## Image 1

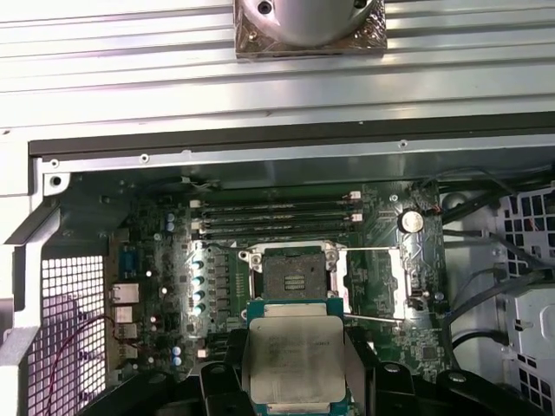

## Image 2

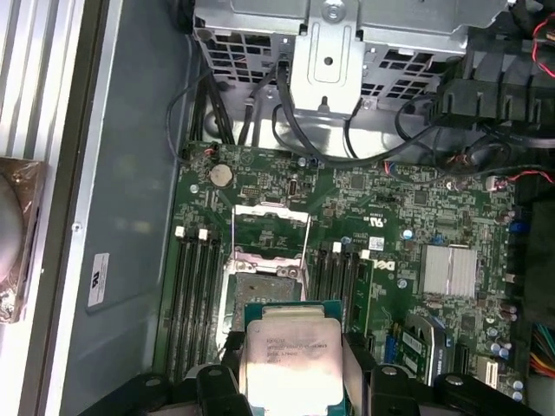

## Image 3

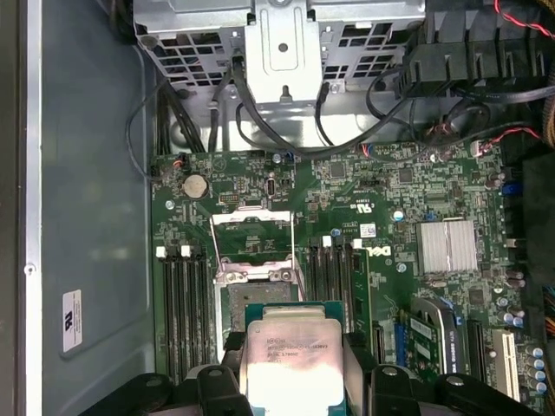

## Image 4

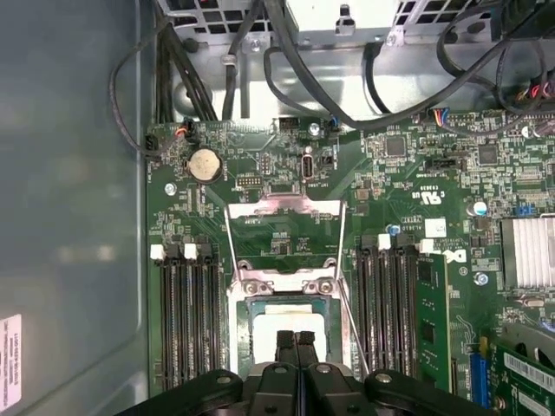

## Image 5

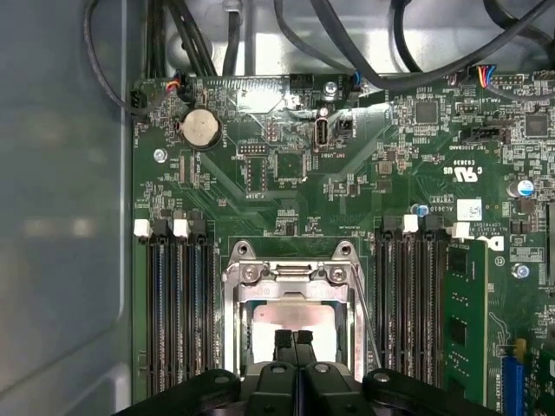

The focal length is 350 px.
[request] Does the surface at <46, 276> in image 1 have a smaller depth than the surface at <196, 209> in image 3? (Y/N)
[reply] Y
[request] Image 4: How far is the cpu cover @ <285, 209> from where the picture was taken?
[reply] 21.8 centimetres
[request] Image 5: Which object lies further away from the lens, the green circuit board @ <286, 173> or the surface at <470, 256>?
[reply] the green circuit board @ <286, 173>
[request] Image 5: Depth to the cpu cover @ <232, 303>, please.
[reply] 18.6 centimetres
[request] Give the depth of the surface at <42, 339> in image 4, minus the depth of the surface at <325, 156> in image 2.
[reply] -18.7 centimetres
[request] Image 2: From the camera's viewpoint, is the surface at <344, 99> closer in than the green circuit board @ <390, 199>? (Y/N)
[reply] Y
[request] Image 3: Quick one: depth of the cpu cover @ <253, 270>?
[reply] 28.5 centimetres
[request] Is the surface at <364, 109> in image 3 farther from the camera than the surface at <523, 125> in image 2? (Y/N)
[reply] Y
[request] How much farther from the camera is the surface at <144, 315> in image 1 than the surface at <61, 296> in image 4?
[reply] 18.0 centimetres
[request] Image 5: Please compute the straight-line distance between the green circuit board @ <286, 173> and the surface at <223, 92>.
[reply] 5.8 centimetres
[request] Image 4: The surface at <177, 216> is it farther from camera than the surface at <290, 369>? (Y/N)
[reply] Y
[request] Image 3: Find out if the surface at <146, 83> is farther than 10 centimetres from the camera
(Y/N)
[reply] Y
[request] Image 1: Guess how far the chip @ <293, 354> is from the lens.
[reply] 15.7 centimetres
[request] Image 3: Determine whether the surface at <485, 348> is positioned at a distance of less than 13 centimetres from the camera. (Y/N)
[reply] N
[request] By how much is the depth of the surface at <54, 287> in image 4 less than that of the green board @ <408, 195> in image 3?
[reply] 15.6 centimetres
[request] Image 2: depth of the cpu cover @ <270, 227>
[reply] 30.9 centimetres
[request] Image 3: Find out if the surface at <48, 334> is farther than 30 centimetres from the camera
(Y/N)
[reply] N
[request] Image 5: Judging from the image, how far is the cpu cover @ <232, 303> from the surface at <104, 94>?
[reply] 12.5 centimetres
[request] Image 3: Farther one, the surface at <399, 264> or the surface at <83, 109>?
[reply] the surface at <399, 264>
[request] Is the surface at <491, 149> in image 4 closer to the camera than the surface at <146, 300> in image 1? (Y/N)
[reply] Y
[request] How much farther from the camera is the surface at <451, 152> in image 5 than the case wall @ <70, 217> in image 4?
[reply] 3.5 centimetres
